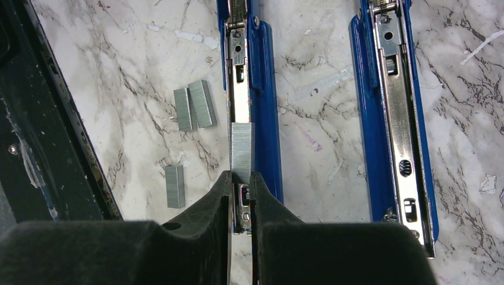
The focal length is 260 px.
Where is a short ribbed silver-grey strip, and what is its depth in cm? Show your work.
Location: (198, 87)
Opposite edges: (196, 81), (208, 126)
Size in the image = √((208 - 196)² + (126 - 81)²) = 47 px
Real size ≈ 3.5 cm
Distance = focal length · real size / size in the image = 260 · 3.5 / 47 = 19.4 cm
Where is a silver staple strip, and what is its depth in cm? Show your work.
Location: (242, 129)
Opposite edges: (243, 123), (243, 183)
Size in the image = 183 - 123 = 60 px
Real size ≈ 3.4 cm
Distance = focal length · real size / size in the image = 260 · 3.4 / 60 = 14.7 cm
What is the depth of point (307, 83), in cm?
17.6
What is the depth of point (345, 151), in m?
0.173
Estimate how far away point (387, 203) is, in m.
0.160
